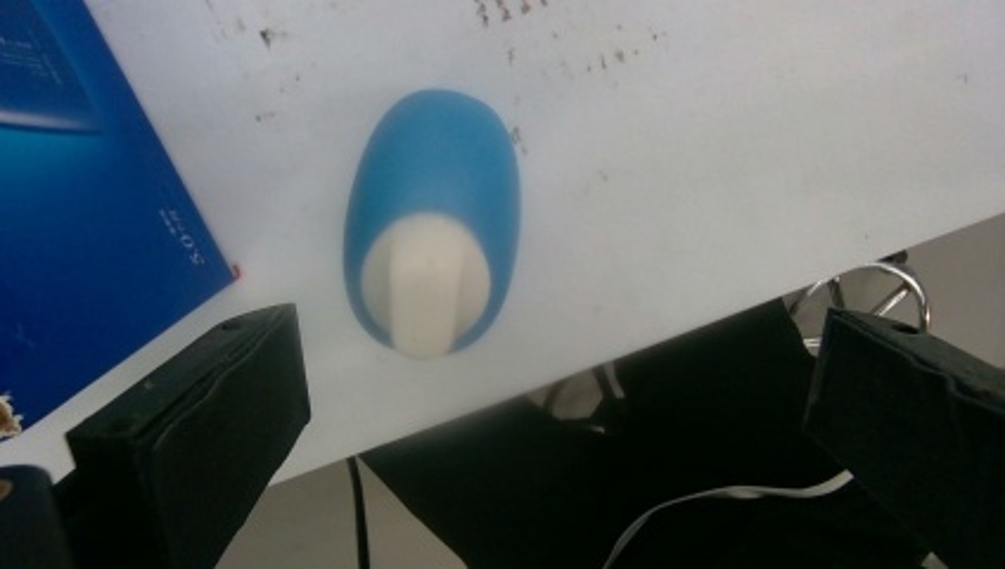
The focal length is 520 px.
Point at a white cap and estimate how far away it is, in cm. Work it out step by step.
Pixel: (427, 280)
Opposite edges: (379, 237), (471, 329)
Apparent size = √((471 - 379)² + (329 - 237)²) = 130 px
True size ≈ 3.3 cm
Depth = focal length × true size / apparent size = 520 × 3.3 / 130 = 13.2 cm
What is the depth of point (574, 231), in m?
0.324
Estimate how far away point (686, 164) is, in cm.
31.8
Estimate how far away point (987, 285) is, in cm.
111.1
